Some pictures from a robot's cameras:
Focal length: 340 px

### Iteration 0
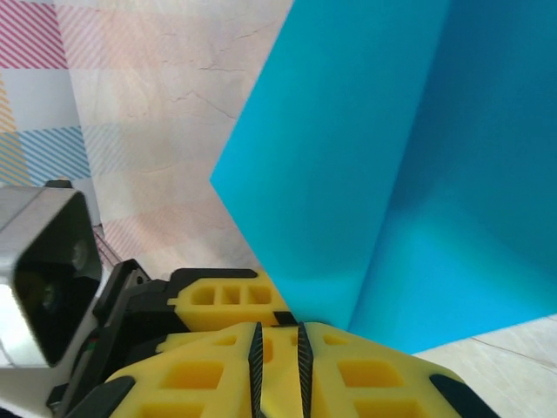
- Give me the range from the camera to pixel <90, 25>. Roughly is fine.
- 349 millimetres.
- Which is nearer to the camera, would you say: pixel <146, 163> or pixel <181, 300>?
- Pixel <181, 300>.
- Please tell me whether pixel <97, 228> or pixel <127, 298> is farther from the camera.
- Pixel <97, 228>.
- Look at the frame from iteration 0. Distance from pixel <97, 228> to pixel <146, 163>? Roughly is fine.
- 362 millimetres.

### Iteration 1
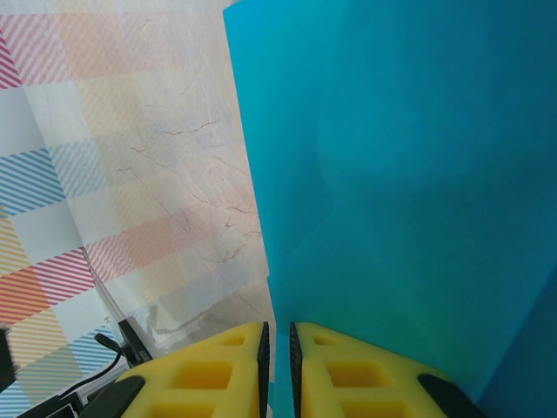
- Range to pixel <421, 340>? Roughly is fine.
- 61 millimetres.

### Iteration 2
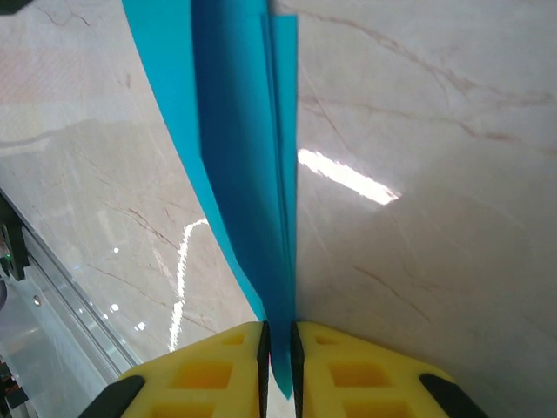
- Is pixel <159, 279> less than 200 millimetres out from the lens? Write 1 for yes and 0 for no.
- 1

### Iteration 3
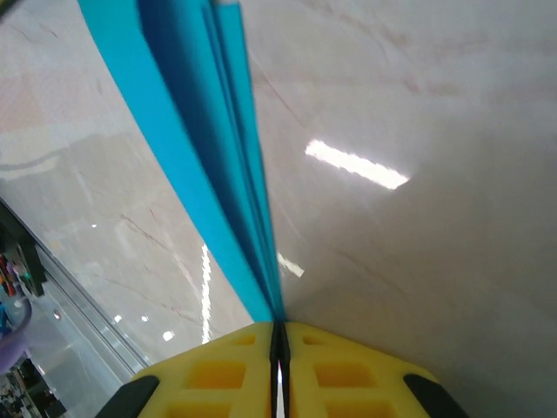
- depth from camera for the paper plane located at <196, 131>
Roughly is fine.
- 82 millimetres.
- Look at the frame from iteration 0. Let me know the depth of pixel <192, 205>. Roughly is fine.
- 263 millimetres.
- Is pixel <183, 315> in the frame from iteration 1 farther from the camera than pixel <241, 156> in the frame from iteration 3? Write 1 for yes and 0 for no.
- 1
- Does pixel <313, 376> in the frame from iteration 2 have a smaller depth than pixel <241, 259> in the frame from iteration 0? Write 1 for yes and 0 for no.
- 1
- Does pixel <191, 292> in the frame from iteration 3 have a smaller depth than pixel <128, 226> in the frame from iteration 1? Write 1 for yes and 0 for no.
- 1
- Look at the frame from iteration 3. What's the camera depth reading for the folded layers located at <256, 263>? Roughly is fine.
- 87 millimetres.
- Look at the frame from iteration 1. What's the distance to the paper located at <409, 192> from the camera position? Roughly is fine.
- 53 millimetres.
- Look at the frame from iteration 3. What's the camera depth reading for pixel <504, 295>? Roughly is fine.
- 52 millimetres.
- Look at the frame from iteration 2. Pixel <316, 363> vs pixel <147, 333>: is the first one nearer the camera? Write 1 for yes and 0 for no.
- 1
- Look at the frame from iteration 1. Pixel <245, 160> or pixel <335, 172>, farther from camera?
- Pixel <245, 160>.
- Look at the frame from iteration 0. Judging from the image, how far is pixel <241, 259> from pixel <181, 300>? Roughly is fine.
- 84 millimetres.
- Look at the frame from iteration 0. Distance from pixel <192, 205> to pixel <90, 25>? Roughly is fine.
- 242 millimetres.
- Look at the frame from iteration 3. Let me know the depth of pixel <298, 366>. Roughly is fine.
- 66 millimetres.
